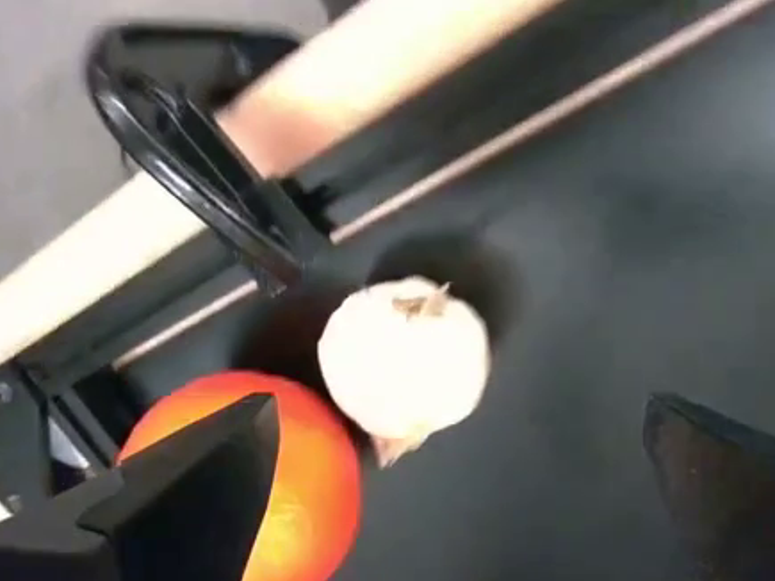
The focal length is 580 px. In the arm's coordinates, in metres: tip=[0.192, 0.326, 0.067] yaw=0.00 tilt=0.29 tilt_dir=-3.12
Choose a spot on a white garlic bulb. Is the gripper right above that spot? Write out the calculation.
White garlic bulb: pixel (403, 344)
Where the gripper would land: (518, 308)
Offset right in the image ≈ -0.024 m
Offset up in the image ≈ 0.001 m
Image right, in the arm's axes = (cos(yaw), sin(yaw)) = (cos(0.00), sin(0.00)) = (1.000, 0.000)
Image up, in the arm's axes = (-sin(yaw), cos(yaw)) = (0.000, 1.000)
Move = offset right × image right + offset up × image up = -0.024 × (1.000, 0.000) + 0.001 × (0.000, 1.000) = (-0.024, 0.001) m
Target = tip + move = (0.192, 0.326) + (-0.024, 0.001) = (0.168, 0.327) m
Length of the move = √((-0.024)² + 0.001²) = 0.024 m
Lined up (within 0.02 m)? 0.024 ≥ 0.02, so no
